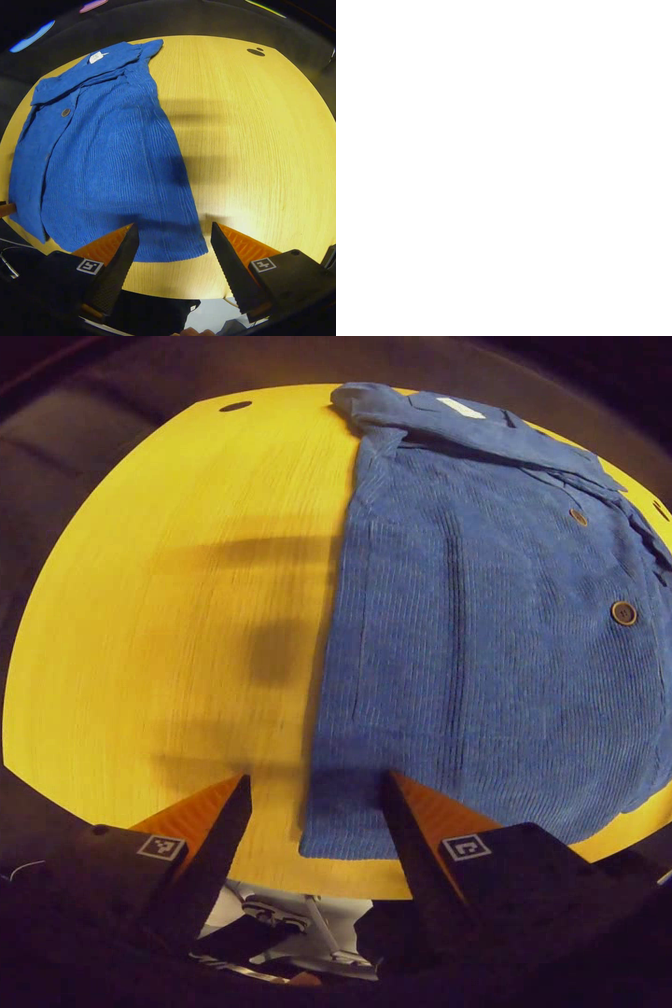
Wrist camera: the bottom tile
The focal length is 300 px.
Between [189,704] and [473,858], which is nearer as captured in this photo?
[473,858]

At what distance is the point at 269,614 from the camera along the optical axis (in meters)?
0.185

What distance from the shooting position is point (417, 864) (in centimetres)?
8.6

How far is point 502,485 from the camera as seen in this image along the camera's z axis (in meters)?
0.188

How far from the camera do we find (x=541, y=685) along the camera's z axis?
15.7 cm

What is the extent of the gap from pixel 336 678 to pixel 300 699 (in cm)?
2.6

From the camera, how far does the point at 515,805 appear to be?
142 millimetres

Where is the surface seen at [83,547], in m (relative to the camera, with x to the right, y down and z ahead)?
(-0.287, -0.170, 0.222)

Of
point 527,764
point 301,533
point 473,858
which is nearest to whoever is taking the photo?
point 473,858

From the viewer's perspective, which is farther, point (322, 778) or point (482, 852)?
point (322, 778)

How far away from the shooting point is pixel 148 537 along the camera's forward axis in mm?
211

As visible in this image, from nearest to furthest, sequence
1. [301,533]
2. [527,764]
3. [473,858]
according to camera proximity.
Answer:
[473,858]
[527,764]
[301,533]

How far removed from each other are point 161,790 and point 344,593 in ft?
0.638

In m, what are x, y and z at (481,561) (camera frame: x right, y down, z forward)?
(0.099, -0.085, 0.173)

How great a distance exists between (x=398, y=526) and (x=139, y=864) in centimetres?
24.2

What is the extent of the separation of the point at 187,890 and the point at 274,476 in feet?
1.035

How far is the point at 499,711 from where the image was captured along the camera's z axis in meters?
0.156

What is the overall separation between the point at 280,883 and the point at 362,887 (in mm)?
56

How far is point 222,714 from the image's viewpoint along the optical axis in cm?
17.4

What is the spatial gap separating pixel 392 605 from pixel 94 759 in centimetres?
26.1

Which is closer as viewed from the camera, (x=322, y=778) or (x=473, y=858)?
(x=473, y=858)

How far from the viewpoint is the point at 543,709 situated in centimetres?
15.4

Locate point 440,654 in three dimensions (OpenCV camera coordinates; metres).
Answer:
(0.061, -0.012, 0.166)
